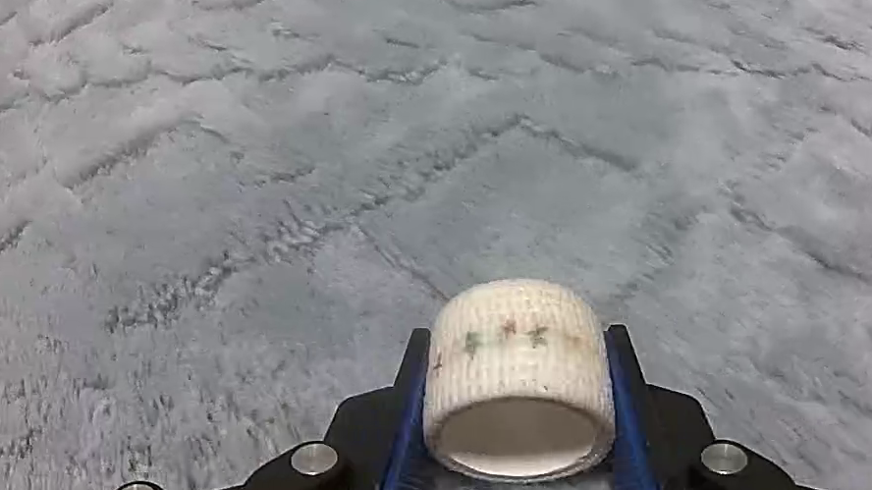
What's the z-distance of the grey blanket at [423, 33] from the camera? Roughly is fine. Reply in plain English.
19 centimeters from the camera.
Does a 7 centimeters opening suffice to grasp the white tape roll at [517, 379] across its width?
yes
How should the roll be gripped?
Gently, from its opposite sides, without crushing it.
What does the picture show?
A gripper with black and blue fingers holds a cream-white textured roll with small star-like marks above a fluffy grey surface.
